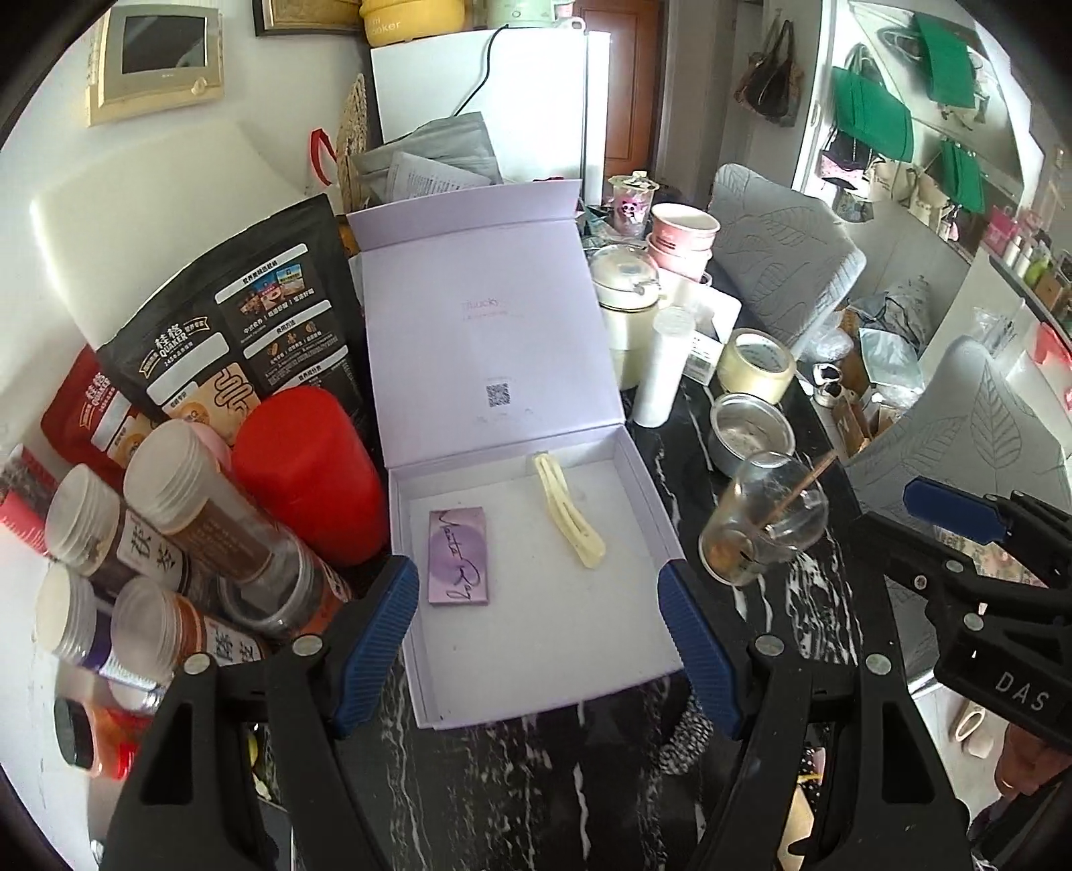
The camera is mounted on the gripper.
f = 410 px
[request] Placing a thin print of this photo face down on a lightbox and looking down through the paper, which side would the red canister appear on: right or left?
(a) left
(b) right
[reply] (b) right
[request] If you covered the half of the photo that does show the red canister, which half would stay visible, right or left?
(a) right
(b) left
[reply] (a) right
